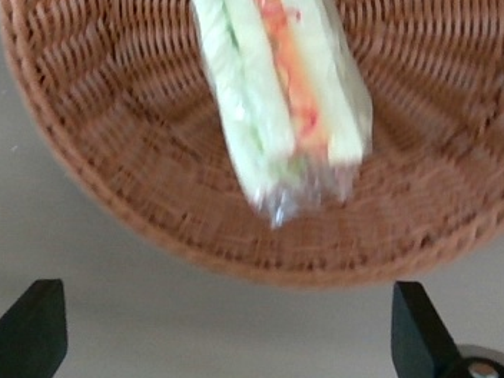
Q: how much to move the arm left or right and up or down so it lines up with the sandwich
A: right 0.5 in; up 2.6 in
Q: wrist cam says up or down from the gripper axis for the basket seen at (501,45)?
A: up
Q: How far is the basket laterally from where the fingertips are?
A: right 5.2 in
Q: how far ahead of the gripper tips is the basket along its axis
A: ~5.5 in
